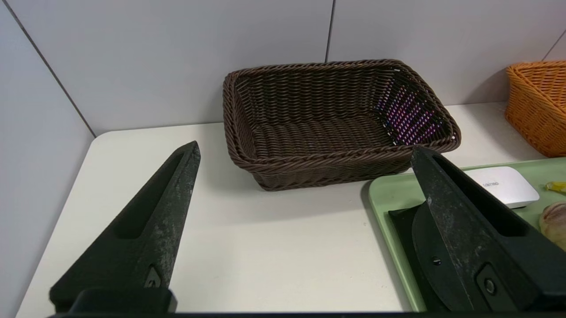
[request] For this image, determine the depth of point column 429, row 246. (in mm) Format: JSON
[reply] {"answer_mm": 326}
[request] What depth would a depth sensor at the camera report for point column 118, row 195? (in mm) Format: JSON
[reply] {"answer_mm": 410}
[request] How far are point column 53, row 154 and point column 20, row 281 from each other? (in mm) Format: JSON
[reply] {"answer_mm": 163}
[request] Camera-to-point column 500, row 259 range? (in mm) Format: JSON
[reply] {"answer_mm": 71}
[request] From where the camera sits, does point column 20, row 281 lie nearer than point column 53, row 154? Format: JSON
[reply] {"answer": true}
